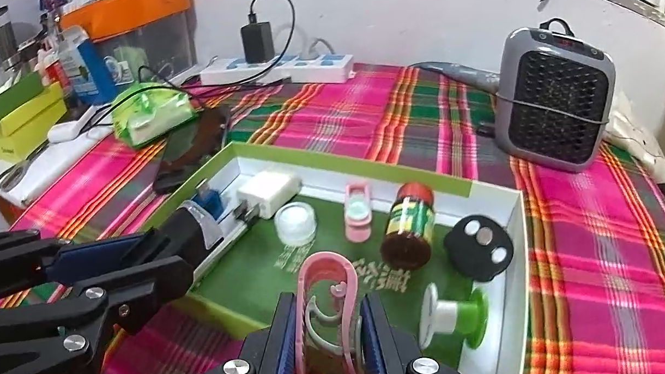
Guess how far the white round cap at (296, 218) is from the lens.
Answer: About 8.9 inches.
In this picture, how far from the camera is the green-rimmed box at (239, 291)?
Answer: About 8.1 inches.
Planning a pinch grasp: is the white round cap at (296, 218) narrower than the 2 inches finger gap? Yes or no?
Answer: Yes.
